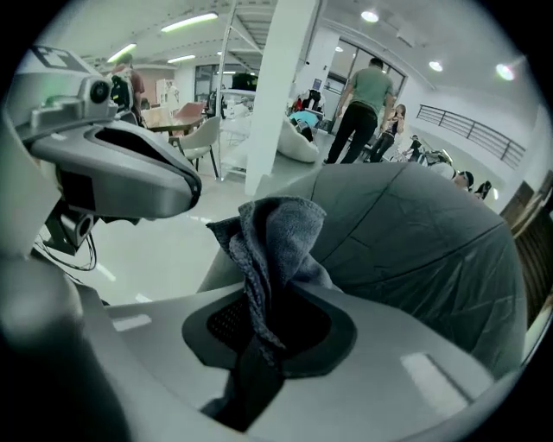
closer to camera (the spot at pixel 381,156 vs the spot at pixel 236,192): the spot at pixel 236,192
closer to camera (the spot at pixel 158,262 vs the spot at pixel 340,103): the spot at pixel 158,262
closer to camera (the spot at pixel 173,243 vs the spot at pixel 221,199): the spot at pixel 173,243
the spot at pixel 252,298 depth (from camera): 0.08 meters
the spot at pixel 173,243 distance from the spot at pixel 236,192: 0.87 meters
